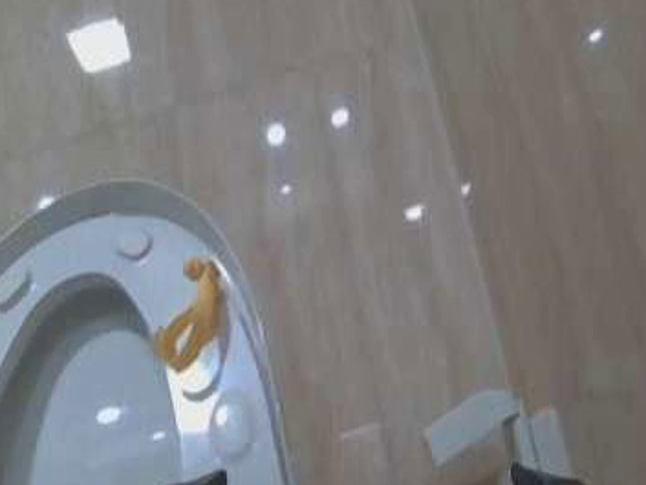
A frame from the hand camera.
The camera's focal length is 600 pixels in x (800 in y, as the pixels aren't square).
Give me the depth of pixel (97, 46). I need it in cm.
=> Around 94 centimetres.
Compare pixel (370, 231) with pixel (152, 13): which one is closer to the camera?
=> Pixel (370, 231).
Pixel (32, 8) to pixel (152, 13), how far in cm?
=> Around 19 centimetres.
Do you think pixel (388, 480) or pixel (32, 8) is closer to the camera?
=> Pixel (388, 480).
Find the depth of pixel (121, 409). I need it in cm.
=> Around 60 centimetres.
Pixel (103, 313) is how far from the camera in cm?
=> Around 64 centimetres.
How long would a straight line from pixel (97, 46) to pixel (370, 231) be in cm?
=> Around 48 centimetres.
